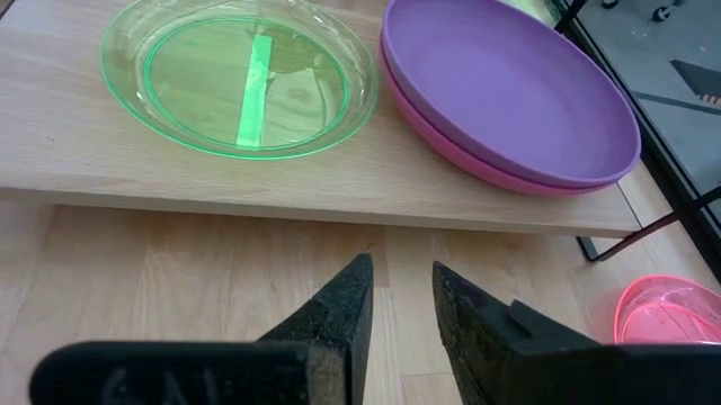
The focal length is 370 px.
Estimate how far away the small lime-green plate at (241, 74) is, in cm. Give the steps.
Physical size ≈ 15.8 cm
Edge pixels: (105, 79), (376, 79)
Size in the image = 376 - 105 = 271 px
Distance = focal length * physical size / size in the image = 370 * 15.8 / 271 = 21.6 cm
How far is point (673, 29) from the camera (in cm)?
296.4
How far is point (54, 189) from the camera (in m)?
0.158
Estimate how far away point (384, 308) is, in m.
0.215
